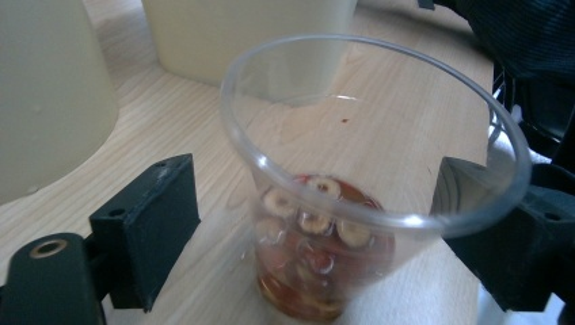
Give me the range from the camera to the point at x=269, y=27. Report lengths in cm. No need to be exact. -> Roughly 19 centimeters
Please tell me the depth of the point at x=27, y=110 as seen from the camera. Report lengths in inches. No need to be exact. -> Roughly 5 inches
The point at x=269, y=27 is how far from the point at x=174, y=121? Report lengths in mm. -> Roughly 88 millimeters
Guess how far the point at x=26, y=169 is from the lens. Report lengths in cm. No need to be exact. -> Roughly 14 centimeters
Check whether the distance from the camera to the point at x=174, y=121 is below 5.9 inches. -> No
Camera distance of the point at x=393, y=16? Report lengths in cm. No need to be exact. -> Roughly 37 centimeters
